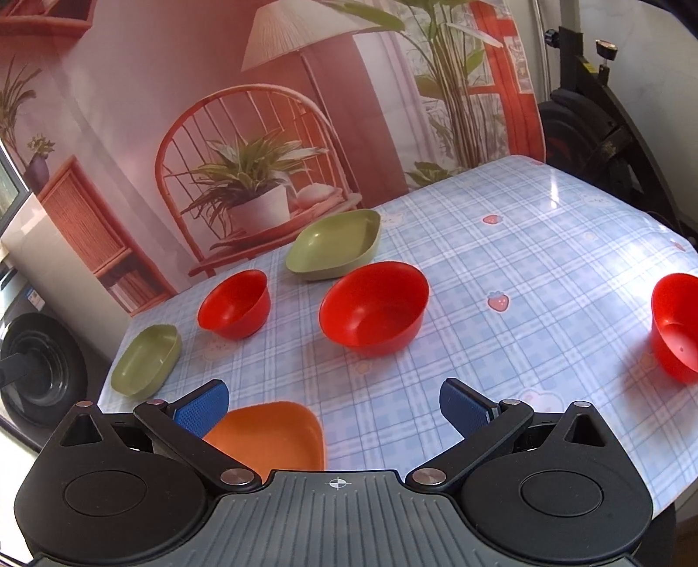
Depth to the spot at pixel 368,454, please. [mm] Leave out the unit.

271

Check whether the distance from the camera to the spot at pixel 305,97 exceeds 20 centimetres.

yes

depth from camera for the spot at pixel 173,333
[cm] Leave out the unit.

48.8

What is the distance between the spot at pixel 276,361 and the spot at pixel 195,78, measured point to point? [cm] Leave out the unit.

57.1

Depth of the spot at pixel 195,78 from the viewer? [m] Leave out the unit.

0.494

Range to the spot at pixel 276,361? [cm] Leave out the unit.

39.7

